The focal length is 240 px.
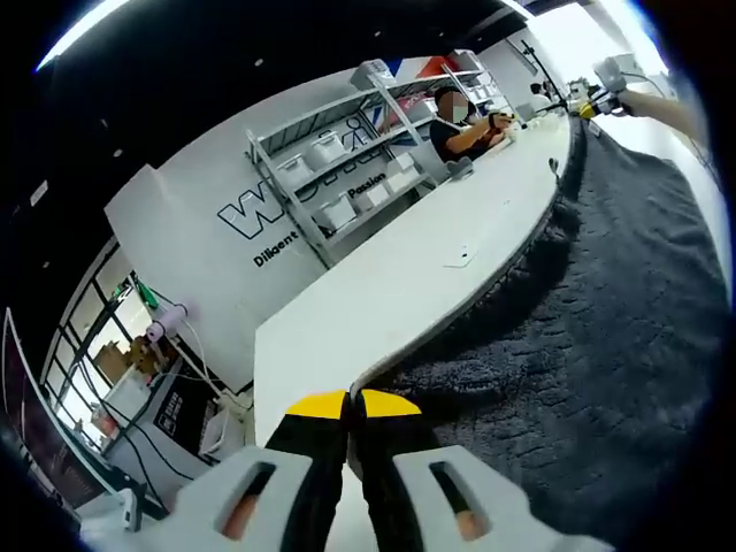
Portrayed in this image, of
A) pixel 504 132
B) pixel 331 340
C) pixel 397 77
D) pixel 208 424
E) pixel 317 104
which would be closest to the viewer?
pixel 331 340

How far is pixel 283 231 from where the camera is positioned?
238.0 cm

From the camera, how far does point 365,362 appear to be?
35.1 centimetres

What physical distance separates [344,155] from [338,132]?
36.22 inches

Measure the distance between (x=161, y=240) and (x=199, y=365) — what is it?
4.237 ft

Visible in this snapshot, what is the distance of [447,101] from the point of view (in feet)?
4.004

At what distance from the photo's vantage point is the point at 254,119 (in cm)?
210.7

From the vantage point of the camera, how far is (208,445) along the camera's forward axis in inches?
49.81

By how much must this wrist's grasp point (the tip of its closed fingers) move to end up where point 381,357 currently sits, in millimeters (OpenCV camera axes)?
(29, 63, 215)

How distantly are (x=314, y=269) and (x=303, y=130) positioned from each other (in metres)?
1.495

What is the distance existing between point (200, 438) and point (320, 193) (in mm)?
2644

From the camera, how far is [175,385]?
1.400 m

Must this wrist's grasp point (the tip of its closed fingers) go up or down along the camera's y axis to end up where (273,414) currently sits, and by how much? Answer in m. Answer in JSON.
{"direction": "down", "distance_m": 0.187}

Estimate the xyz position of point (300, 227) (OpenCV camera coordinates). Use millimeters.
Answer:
(-650, -536, 2430)

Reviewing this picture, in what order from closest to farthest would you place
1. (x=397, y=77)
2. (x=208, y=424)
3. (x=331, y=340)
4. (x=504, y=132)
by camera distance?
(x=331, y=340), (x=504, y=132), (x=208, y=424), (x=397, y=77)

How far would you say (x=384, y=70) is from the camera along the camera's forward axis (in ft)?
6.741

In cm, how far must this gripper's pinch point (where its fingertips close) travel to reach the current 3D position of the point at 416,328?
23.9

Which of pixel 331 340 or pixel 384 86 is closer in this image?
pixel 331 340

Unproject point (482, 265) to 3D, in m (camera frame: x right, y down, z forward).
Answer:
(0.200, -0.023, 0.372)

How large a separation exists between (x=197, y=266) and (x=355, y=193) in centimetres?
189.6

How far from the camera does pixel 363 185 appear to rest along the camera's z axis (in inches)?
106.18

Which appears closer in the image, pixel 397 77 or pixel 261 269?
pixel 261 269

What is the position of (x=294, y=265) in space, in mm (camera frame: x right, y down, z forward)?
(-710, -142, 2457)

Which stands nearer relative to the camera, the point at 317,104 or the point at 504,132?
the point at 504,132

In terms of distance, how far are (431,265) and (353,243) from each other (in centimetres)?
214.2

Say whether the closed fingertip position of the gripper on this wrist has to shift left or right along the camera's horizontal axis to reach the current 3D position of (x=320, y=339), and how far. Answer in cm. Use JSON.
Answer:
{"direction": "left", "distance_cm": 8.8}

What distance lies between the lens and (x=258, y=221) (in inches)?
88.98
